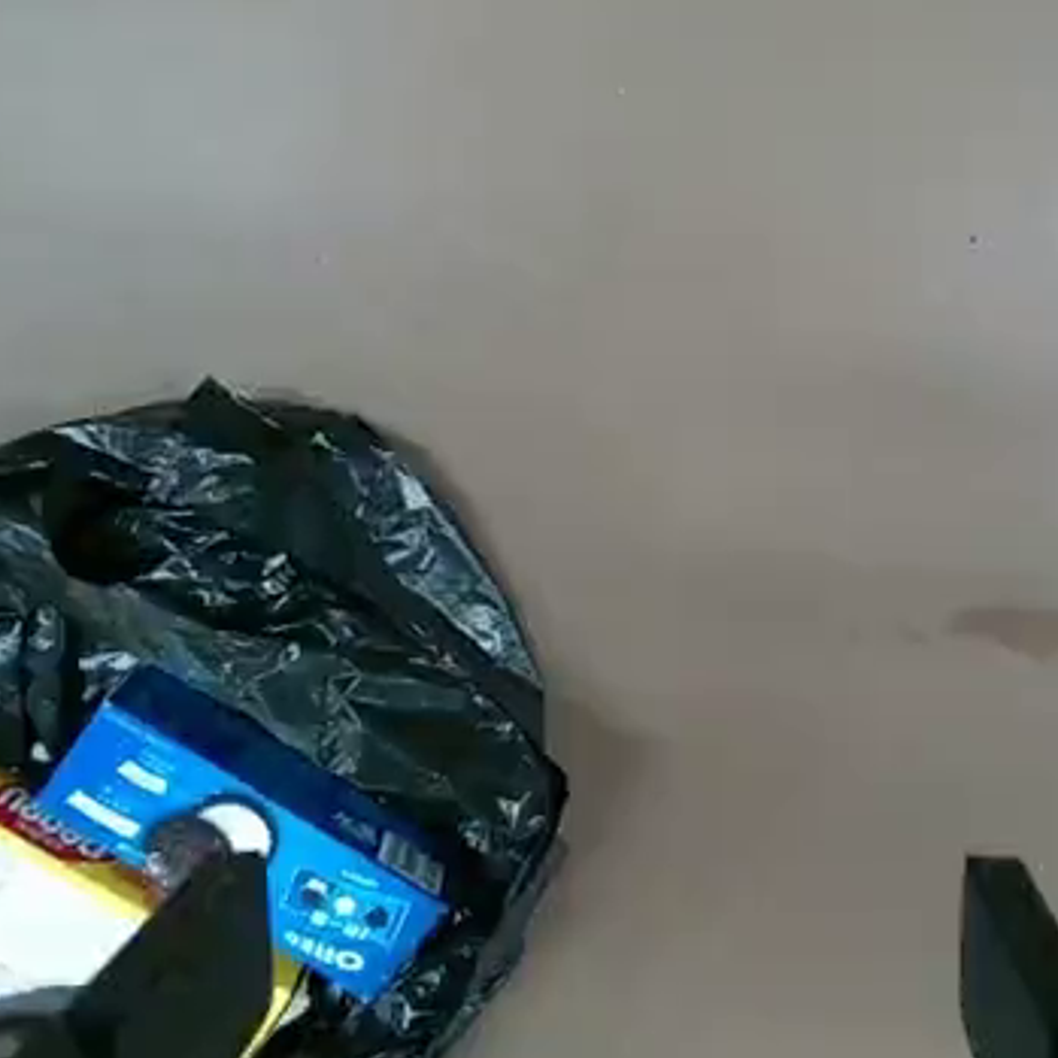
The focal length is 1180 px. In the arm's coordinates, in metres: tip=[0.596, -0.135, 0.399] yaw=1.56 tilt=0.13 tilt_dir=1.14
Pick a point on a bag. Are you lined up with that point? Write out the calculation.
Bag: at (301, 583)
Where the gripper would land: (579, 449)
Error right in the picture ~ -0.112 m
Error up in the picture ~ -0.039 m
Picture right, in the arm's axes = (cos(yaw), sin(yaw)) = (cos(1.56), sin(1.56)) = (0.011, 1.000)
Picture up, in the arm's axes = (-sin(yaw), cos(yaw)) = (-1.000, 0.011)
Move = error right * picture right + error up * picture up = -0.112 * (0.011, 1.000) + (-0.039) * (-1.000, 0.011) = (0.038, -0.112) m
Goal = tip + move = (0.596, -0.135) + (0.038, -0.112) = (0.634, -0.247) m
Length of the move = sqrt(0.038**2 + (-0.112)**2) = 0.118 m
Lined up (within 0.02 m)? 0.118 >= 0.02, so no
